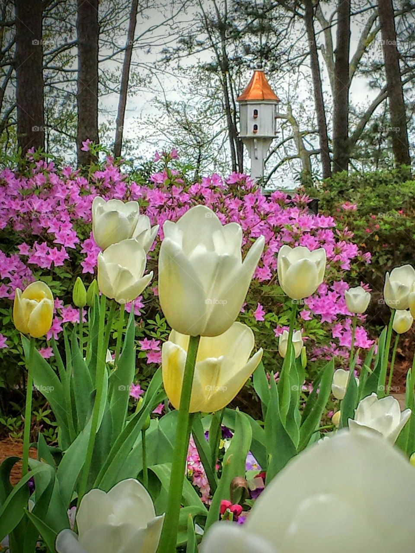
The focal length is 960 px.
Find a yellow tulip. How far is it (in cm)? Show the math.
Location: (210, 367)
Endpoints: (165, 386), (261, 350)
Apparent size = √((261 - 165)² + (386 - 350)²) = 103 px
Real size ≈ 7.7 cm
Depth = focal length × real size / apparent size = 960 × 7.7 / 103 = 71.8 cm
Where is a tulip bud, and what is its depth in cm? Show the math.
Location: (203, 272)
Endpoints: (199, 335), (209, 209)
Apparent size = √((209 - 199)² + (335 - 209)²) = 126 px
Real size ≈ 8.9 cm
Depth = focal length × real size / apparent size = 960 × 8.9 / 126 = 67.8 cm
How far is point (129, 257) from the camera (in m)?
0.97
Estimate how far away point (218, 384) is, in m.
0.71
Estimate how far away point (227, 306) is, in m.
0.68
